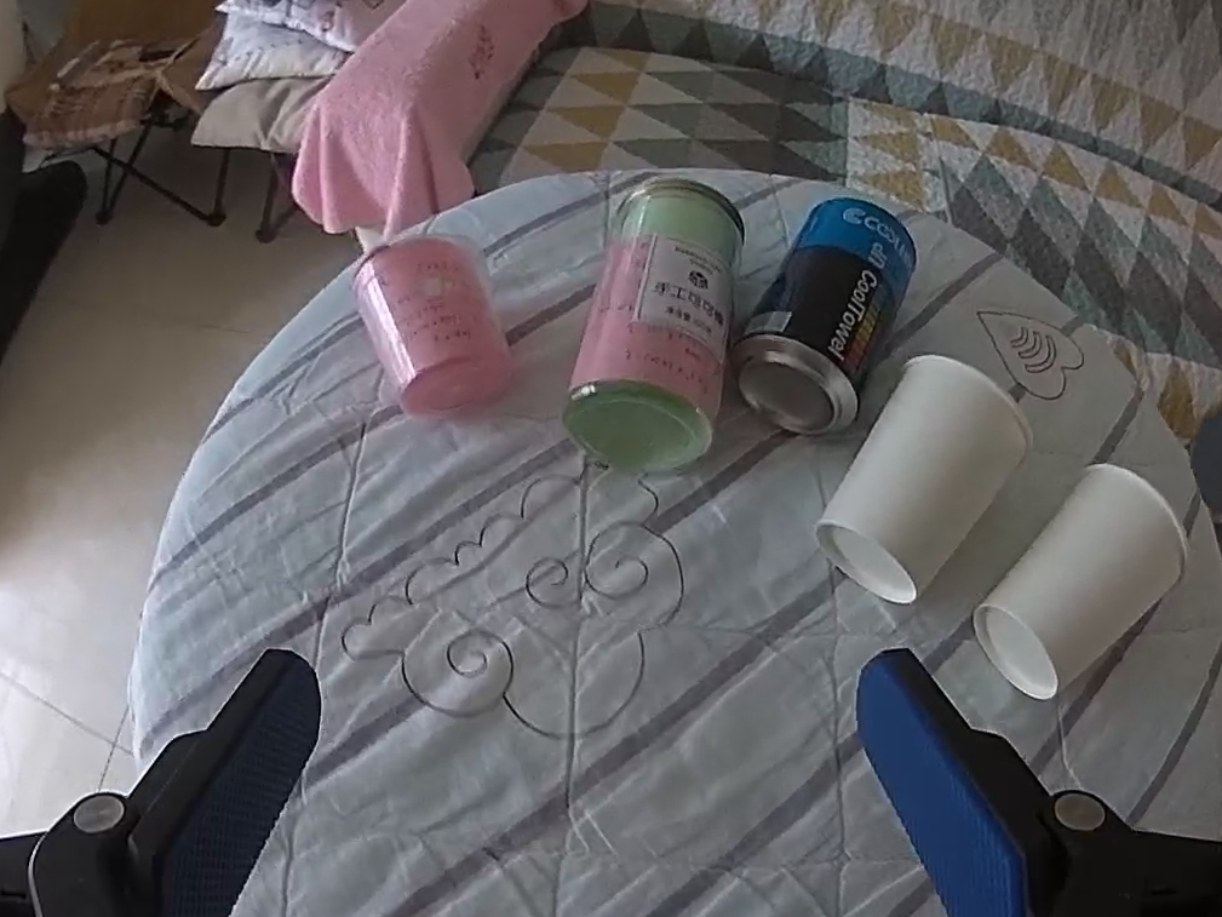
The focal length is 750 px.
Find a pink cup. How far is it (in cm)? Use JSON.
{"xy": [434, 325], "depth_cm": 32.2}
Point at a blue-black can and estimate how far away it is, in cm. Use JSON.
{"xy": [825, 316], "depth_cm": 31.6}
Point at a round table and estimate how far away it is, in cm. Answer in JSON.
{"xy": [552, 867], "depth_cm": 25.6}
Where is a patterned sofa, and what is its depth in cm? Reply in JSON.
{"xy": [964, 56], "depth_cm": 101.6}
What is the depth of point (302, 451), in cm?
35.3
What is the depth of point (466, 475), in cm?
34.6
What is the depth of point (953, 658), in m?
0.293
